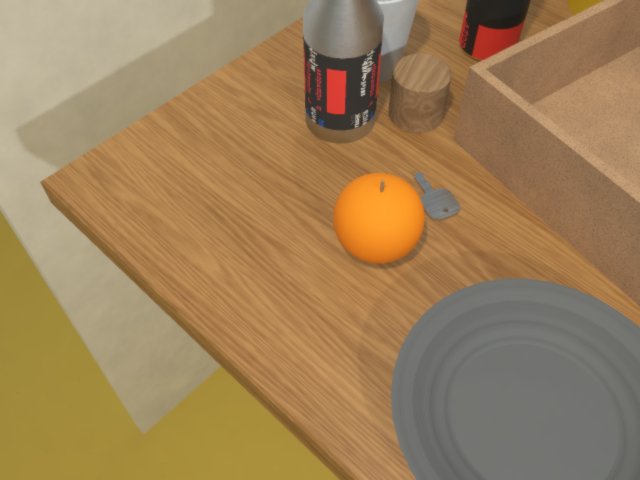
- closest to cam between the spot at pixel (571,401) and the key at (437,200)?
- The spot at pixel (571,401)
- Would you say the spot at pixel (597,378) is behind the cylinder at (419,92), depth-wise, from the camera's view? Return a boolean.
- False
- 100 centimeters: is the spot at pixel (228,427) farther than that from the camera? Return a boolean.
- True
